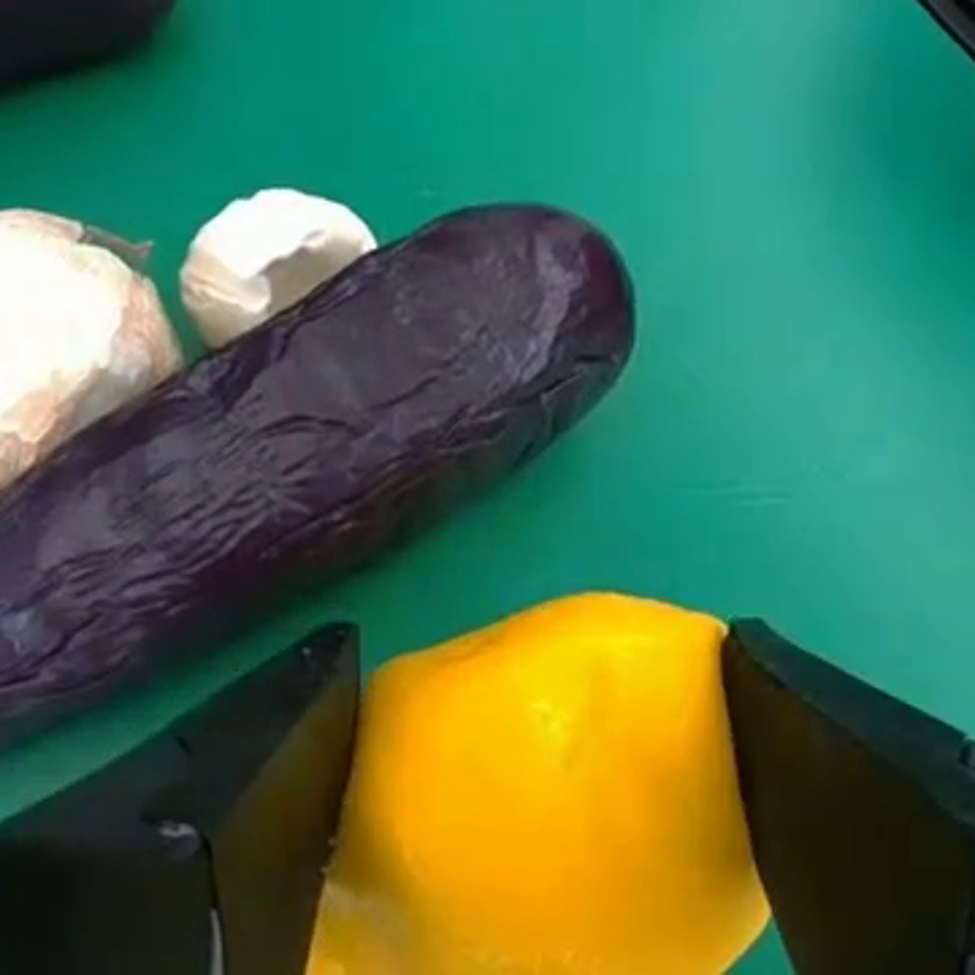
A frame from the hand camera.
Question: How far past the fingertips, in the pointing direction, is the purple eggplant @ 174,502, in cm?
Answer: 1.2 centimetres

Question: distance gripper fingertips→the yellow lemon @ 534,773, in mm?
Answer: 22 millimetres

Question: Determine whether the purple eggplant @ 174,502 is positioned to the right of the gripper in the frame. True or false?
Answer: false

